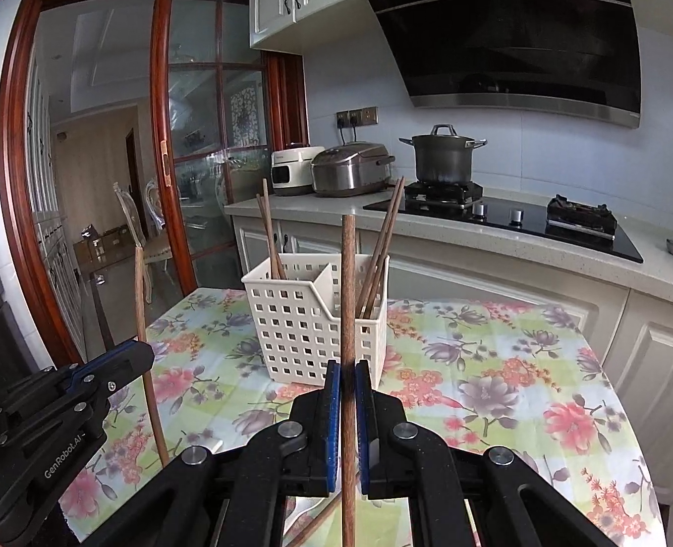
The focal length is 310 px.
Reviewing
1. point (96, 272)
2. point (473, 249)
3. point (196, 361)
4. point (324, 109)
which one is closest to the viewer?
point (196, 361)

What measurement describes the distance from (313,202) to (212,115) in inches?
31.76

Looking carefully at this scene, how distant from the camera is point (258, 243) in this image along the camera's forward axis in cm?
128.9

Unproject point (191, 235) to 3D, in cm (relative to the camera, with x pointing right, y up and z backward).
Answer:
(-73.8, 20.2, -143.1)

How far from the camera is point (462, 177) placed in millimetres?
869

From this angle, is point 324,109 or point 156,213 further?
point 156,213

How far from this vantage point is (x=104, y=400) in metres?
0.110

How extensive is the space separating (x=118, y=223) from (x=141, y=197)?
968mm

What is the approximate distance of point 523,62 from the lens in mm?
677

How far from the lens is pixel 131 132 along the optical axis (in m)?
4.007

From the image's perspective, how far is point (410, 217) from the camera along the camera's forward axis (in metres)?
0.774

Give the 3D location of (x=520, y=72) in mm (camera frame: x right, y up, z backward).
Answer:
(595, 686, -716)

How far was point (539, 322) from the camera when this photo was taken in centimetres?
44.1

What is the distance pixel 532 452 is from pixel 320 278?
0.301 m

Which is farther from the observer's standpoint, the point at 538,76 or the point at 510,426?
the point at 538,76

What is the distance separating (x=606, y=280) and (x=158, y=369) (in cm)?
83.7

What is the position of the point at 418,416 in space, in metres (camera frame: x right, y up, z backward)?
(0.090, -0.157, -0.302)

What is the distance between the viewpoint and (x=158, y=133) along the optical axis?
1.119 meters

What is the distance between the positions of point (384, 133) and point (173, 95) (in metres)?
1.049

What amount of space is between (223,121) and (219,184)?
0.345 m

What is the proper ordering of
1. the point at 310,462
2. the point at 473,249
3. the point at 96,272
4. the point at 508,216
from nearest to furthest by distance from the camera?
1. the point at 310,462
2. the point at 473,249
3. the point at 508,216
4. the point at 96,272

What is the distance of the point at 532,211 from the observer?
797 millimetres

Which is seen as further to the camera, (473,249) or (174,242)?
(174,242)
